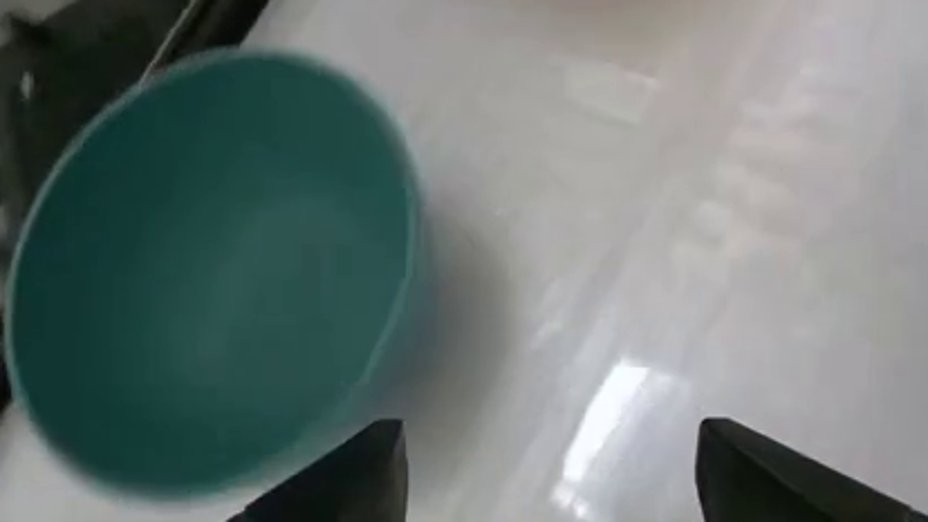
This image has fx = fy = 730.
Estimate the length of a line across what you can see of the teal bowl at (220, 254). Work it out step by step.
Real size ≈ 15.2 cm
Edges: (110, 483), (320, 64)
Size in pixels = √((320 - 110)² + (483 - 64)²) = 469 px
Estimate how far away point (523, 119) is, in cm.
30.3
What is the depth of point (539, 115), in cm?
30.1
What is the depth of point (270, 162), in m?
0.280
